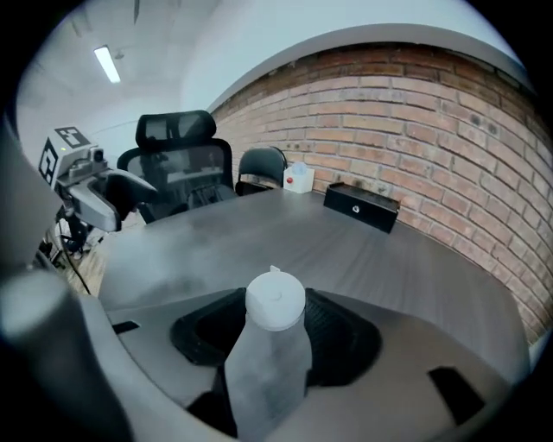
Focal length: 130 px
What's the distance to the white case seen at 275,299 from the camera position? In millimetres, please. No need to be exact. 95 millimetres
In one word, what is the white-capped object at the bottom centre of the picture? Bottle
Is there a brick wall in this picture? Yes, there is.
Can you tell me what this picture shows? A wide-angle view from a gripper shows a white bottle in front of a grey table, with chairs, a black box and a brick wall beyond.
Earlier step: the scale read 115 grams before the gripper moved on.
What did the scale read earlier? 115 grams
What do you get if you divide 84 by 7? 84 divided by 7 is 12.
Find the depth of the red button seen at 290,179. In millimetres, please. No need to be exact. 583 millimetres
